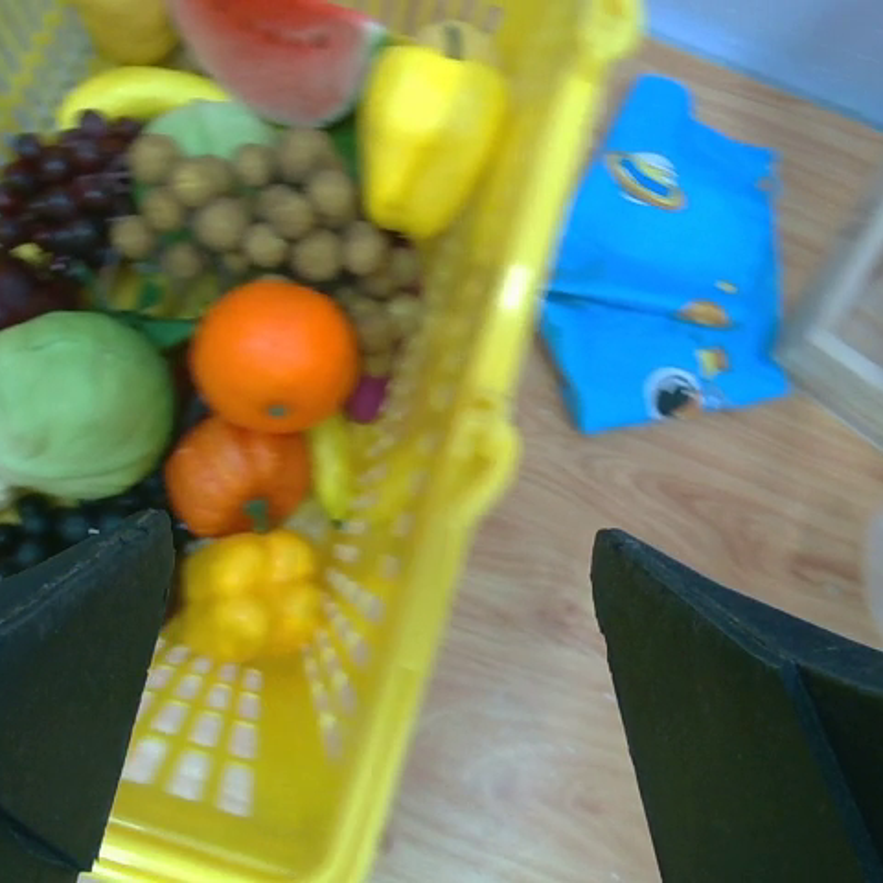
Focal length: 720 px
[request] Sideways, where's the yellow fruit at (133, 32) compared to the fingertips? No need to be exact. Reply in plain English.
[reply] About 16 centimeters to the left, I think.
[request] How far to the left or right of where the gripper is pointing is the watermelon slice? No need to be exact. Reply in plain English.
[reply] 6 centimeters to the left to line up with the watermelon slice.
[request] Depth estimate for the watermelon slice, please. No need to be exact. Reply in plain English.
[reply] Maybe 39 centimeters.
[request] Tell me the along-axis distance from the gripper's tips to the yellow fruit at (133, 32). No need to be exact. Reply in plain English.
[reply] Roughly 38 centimeters.
